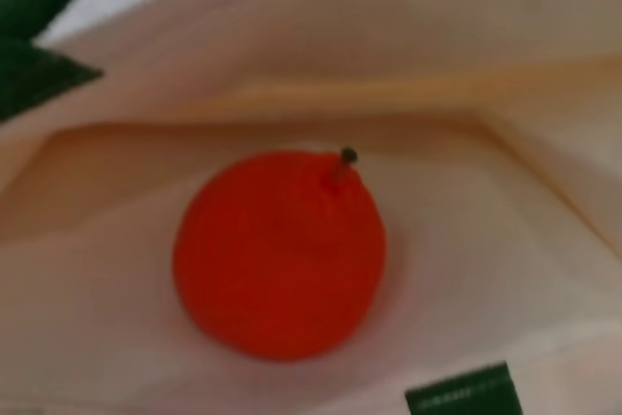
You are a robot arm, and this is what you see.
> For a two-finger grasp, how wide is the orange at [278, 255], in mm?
approximately 85 millimeters
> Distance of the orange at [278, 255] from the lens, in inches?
approximately 10.2 inches
